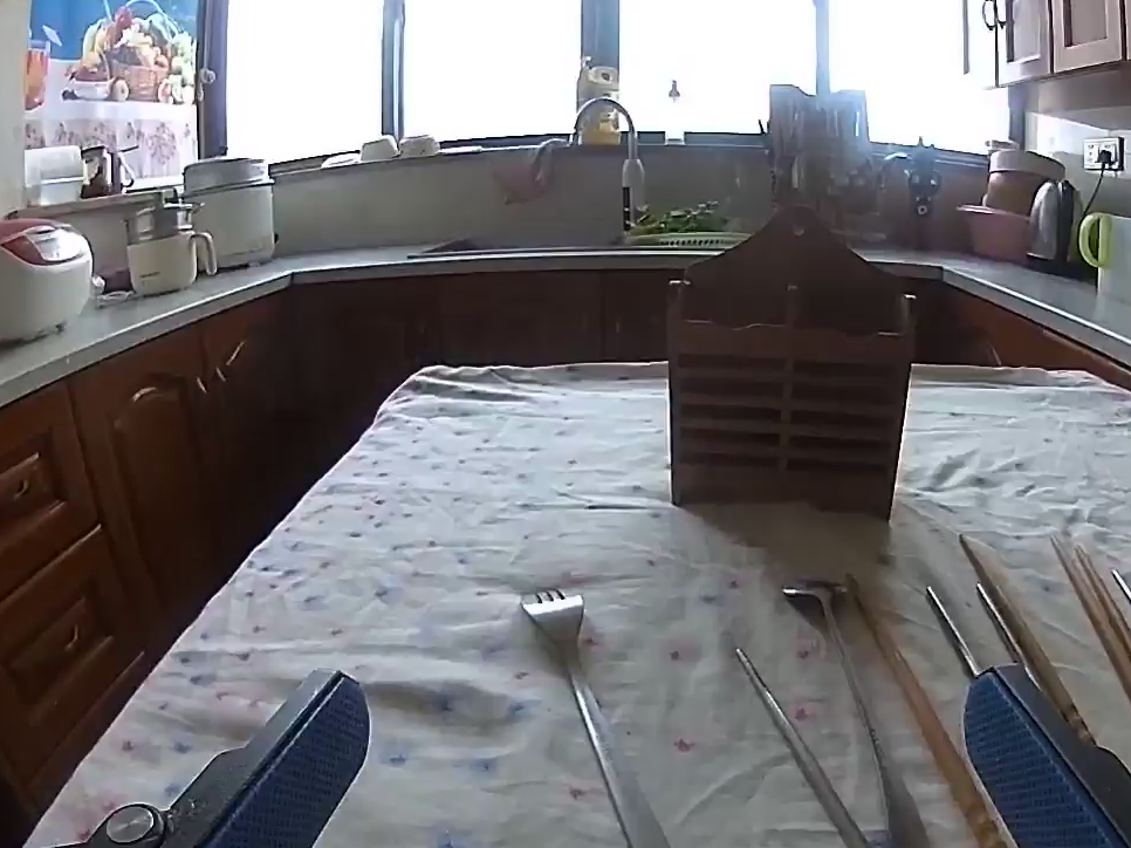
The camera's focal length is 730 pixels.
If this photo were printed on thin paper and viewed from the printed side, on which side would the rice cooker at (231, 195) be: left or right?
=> left
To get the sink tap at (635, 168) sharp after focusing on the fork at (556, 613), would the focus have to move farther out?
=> yes
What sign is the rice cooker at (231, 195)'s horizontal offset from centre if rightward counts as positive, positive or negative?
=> negative
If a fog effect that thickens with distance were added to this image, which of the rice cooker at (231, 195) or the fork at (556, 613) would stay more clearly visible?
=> the fork
